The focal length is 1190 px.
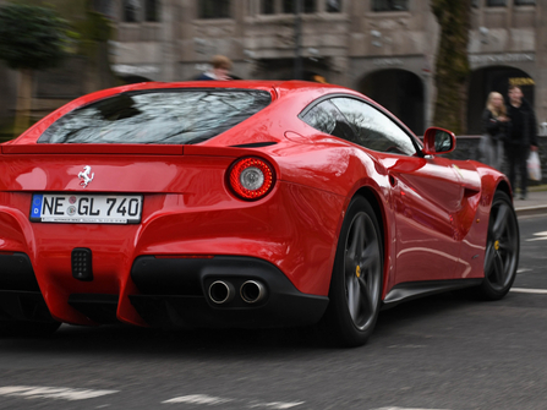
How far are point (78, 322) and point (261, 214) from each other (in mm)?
1074

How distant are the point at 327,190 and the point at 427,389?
3.86ft

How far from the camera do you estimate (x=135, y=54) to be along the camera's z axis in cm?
4235

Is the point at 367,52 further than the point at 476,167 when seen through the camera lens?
Yes

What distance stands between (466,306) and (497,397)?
9.93 feet

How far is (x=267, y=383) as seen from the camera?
481 centimetres

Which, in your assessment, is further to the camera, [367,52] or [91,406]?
[367,52]

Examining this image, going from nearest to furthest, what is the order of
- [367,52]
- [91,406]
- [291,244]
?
[91,406] → [291,244] → [367,52]

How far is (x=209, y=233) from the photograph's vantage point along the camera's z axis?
5.17 m

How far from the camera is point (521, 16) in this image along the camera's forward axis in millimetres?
37948

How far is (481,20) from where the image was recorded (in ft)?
126

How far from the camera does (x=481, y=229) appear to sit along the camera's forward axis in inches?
298

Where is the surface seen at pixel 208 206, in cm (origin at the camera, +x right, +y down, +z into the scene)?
(-28, 1, 517)

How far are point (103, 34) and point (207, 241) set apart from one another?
10.4 metres

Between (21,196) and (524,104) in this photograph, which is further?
(524,104)

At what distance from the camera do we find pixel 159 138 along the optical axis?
17.9 feet

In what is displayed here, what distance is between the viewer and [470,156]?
21.3 metres

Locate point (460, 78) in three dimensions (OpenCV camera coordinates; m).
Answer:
(3.48, -2.34, 22.16)

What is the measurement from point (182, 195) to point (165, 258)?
0.95ft

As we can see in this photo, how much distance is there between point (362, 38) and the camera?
128ft

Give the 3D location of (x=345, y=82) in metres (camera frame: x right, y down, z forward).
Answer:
(2.39, -4.05, 39.34)

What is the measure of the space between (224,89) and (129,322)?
1395 millimetres

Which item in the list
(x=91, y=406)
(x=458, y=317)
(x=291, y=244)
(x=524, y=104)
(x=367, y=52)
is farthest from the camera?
(x=367, y=52)
